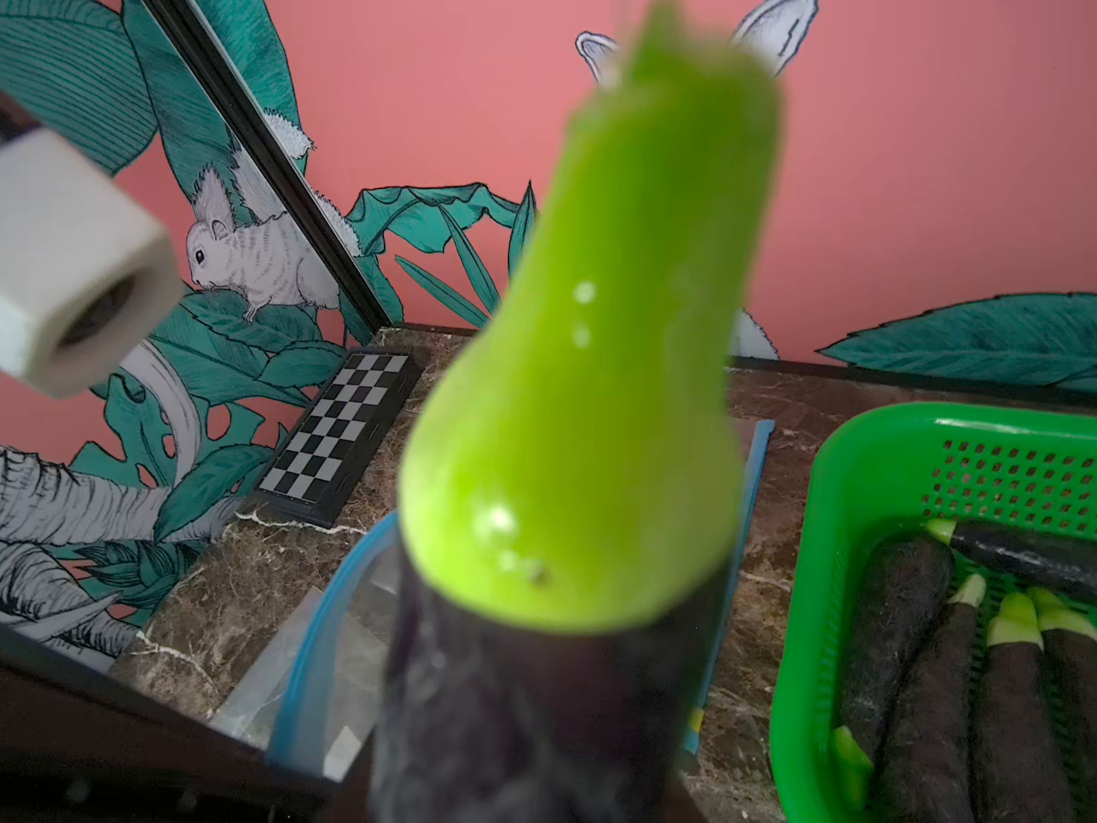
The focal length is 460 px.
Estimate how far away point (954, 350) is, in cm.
39.8
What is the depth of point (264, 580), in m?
0.534
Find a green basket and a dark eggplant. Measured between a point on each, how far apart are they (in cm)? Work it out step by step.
Green basket: pixel (916, 461), depth ≈ 29.8 cm
Dark eggplant: pixel (911, 567), depth ≈ 28.9 cm
Difference in the image plane ≈ 6.3 cm
Depth difference = 29.8 − 28.9 = 0.9 cm
Straight-line distance = √(difference in the image plane² + depth difference²) = √(6.3² + 0.9²) = 6.4 cm
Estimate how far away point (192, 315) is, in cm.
58.9
